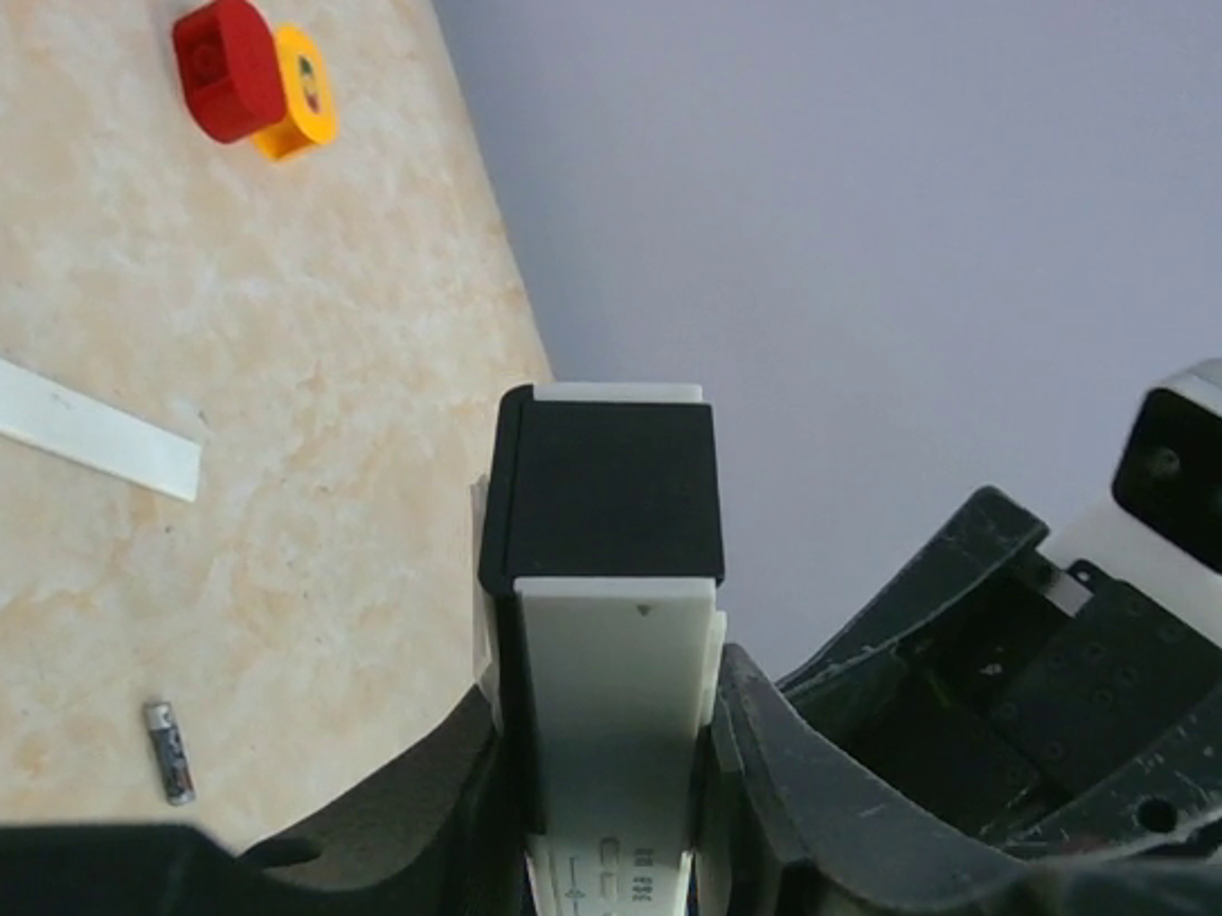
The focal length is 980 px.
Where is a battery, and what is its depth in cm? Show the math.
Location: (163, 730)
Opposite edges: (156, 701), (183, 803)
Span in the image = sqrt((183 - 156)**2 + (803 - 701)**2) = 106 px
Real span ~ 4.3 cm
Distance from the camera = focal length * real span / span in the image = 980 * 4.3 / 106 = 39.8 cm
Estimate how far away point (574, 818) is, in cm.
12.0
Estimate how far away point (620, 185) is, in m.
0.787
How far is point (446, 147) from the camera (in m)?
0.705
